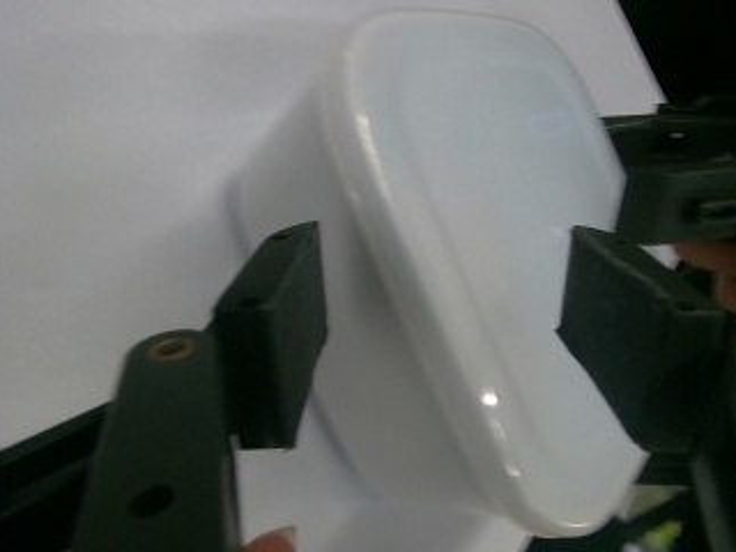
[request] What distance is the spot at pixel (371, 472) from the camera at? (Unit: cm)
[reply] It's 14.1 cm away.
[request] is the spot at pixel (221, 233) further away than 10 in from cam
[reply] no
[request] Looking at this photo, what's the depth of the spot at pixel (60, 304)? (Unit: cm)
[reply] 11.3 cm from the camera.
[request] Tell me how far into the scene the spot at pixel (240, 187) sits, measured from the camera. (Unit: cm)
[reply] Maybe 14.6 cm.
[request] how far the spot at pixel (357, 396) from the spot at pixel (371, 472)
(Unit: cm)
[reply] 2.7 cm
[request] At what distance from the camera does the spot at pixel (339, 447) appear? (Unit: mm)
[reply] Depth: 144 mm.
